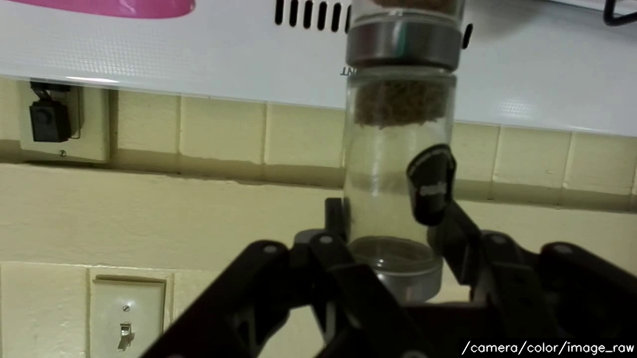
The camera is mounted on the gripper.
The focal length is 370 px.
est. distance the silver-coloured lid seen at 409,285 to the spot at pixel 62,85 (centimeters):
35
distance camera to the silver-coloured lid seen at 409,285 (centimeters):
15
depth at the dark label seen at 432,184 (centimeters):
15
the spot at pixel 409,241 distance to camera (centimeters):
15
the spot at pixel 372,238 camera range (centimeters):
15
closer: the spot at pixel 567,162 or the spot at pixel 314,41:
spot at pixel 314,41
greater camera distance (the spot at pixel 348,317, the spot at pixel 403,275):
spot at pixel 403,275
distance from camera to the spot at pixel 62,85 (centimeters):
33
